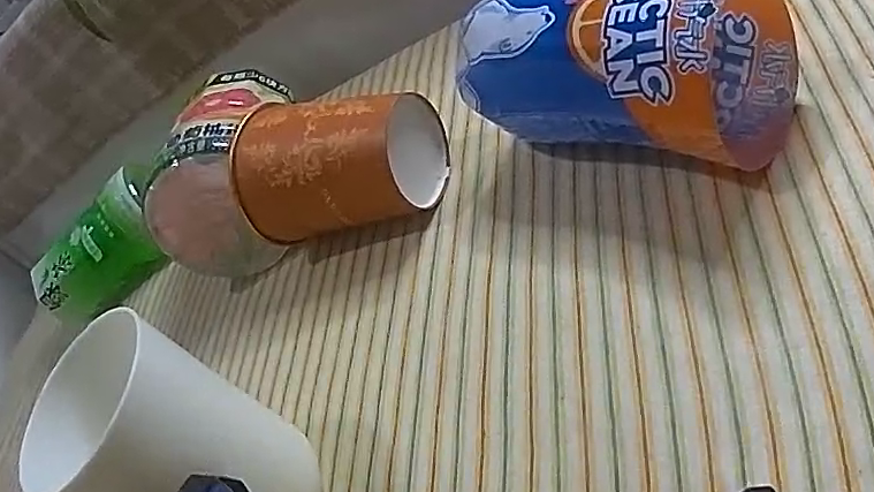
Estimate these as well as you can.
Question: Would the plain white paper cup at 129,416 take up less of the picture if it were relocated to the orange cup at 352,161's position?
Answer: Yes

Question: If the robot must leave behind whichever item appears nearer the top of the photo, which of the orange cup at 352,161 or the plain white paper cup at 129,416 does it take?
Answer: The plain white paper cup

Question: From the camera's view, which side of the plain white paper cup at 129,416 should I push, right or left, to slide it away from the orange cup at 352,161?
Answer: Right

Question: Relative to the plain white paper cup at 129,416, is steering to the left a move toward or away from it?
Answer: Toward

